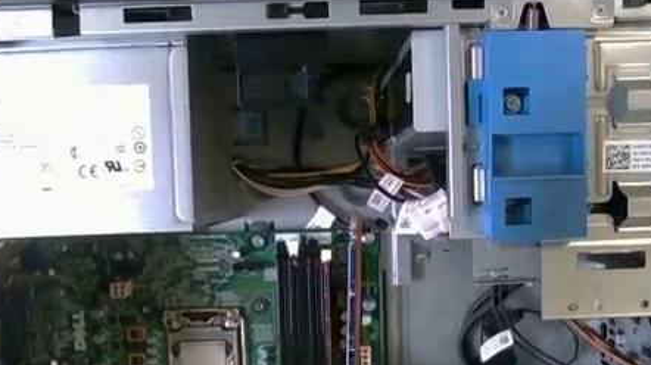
The real-world length of the blue drive bracket comes to approximately 0.082 m.
Measured across, the blue drive bracket comes to 0.042 m.
